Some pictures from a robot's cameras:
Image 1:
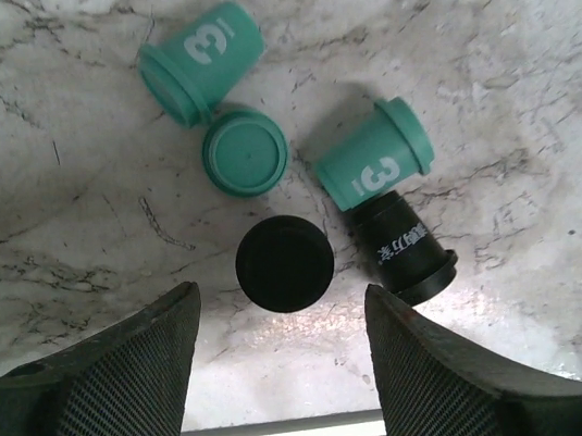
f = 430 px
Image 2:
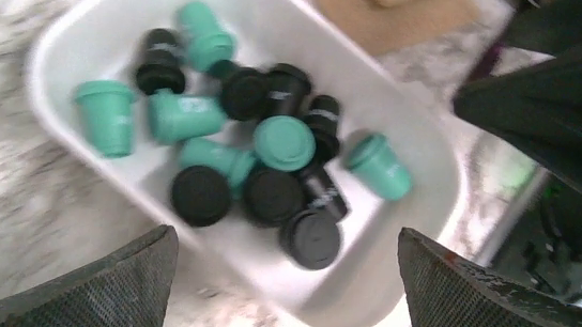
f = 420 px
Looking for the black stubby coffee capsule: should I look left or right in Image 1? right
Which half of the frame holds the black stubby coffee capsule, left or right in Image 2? left
